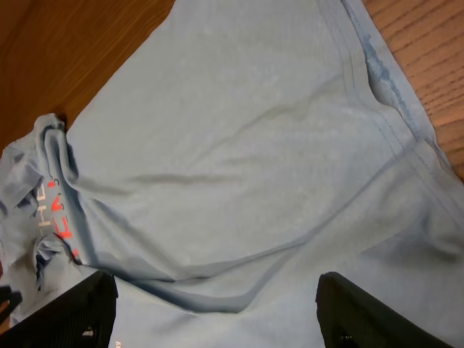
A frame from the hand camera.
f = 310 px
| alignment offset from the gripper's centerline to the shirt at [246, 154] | 26 mm to the right, 29 mm down |
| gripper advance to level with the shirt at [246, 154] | 187 mm |
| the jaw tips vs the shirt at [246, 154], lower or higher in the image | lower |
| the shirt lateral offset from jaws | 26 mm to the right |
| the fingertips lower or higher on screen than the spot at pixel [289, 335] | higher |
